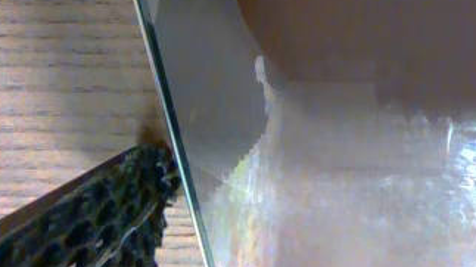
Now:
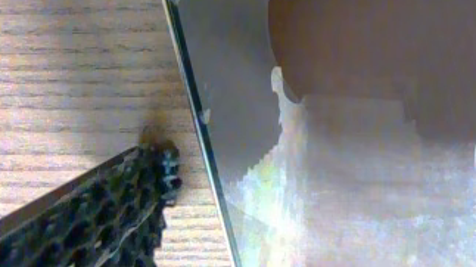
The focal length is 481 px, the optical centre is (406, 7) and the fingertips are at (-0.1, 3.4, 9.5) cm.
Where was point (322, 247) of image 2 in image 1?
[292, 211]
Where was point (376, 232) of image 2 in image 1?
[345, 194]
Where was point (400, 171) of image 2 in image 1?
[374, 136]
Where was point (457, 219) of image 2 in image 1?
[427, 179]
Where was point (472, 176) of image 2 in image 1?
[443, 135]
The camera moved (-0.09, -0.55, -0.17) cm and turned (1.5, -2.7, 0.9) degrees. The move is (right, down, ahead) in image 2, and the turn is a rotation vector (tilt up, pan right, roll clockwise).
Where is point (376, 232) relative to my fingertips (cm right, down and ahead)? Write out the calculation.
Match in image 1: (345, 194)
Lens distortion: small
Without the rotation = (345, 194) rotated by (-1.5, 2.7, -0.9) degrees = (370, 208)
Shift in y = 208 - 232 = -24 px
Pixels from centre = 208 - 7 = 201 px
Depth = (focal length * move down - pixels from centre * move ahead) / shift = (481 * (-0.55) - 201 * (-0.17)) / (-24) = (-264.55 - (-34.17)) / (-24) = -230.38 / (-24) = 9.6 cm
Right of the camera = (x - centre x) * depth / focal length = (376 - 406) * 9.6 / 481 = -0.6 cm
Down from the camera = (y - centre y) * depth / focal length = (232 - 7) * 9.6 / 481 = 4.5 cm
Offset = (right, down, depth) - fingertips = (-0.6, 4.5, 9.6) - (-0.1, 3.4, 9.5) = (-0.5, 1.1, 0.1) cm
Between the fingers? maybe
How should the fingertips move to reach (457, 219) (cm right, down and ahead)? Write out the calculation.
Match in image 1: (427, 179)
Lens distortion: small
Without the rotation = (427, 179) rotated by (-1.5, 2.7, -0.9) degrees = (453, 193)
Shift in y = 193 - 219 = -26 px
Pixels from centre = 193 - 7 = 186 px
Depth = (focal length * move down - pixels from centre * move ahead) / shift = (481 * (-0.55) - 186 * (-0.17)) / (-26) = (-264.55 - (-31.62)) / (-26) = -232.93 / (-26) = 9.0 cm
Right of the camera = (x - centre x) * depth / focal length = (457 - 406) * 9.0 / 481 = 1.0 cm
Down from the camera = (y - centre y) * depth / focal length = (219 - 7) * 9.0 / 481 = 4.0 cm
Offset = (right, down, depth) - fingertips = (1.0, 4.0, 9.0) - (-0.1, 3.4, 9.5) = (1.1, 0.6, -0.5) cm
Between the fingers? yes
